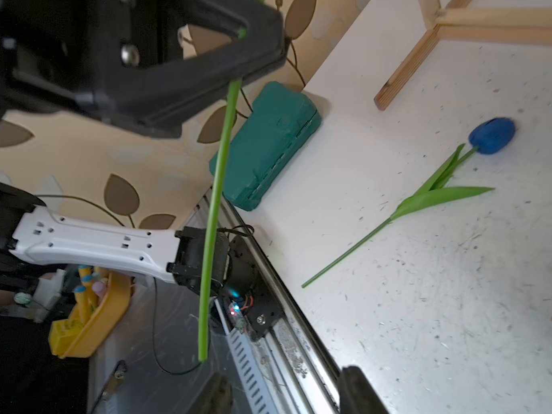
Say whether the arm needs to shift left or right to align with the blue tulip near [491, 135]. right
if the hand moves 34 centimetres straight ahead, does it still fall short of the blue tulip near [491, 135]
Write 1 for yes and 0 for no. 0
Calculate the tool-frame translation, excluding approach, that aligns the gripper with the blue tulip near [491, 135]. right: 23.3 centimetres / up: 4.5 centimetres
